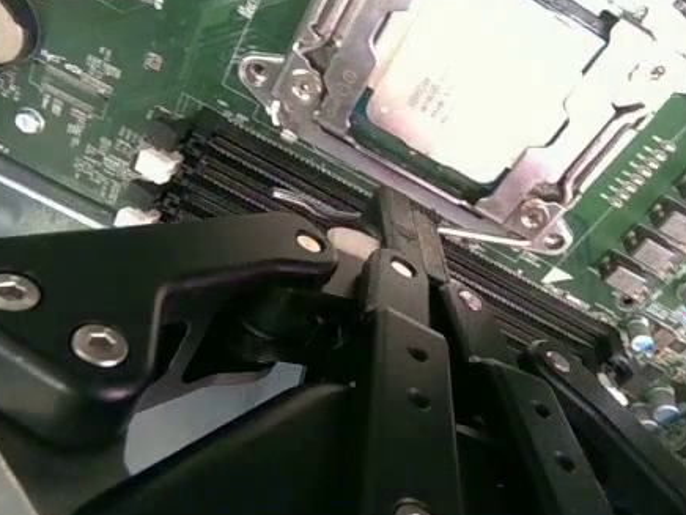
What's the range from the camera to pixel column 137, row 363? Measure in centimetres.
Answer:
That's 7.3 cm.
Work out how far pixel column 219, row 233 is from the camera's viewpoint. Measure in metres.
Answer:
0.104 m, roughly.
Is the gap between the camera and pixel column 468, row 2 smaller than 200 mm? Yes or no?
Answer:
Yes
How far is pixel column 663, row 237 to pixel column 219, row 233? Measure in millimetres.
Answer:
About 129 mm apart.
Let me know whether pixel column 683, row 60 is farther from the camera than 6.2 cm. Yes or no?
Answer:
Yes
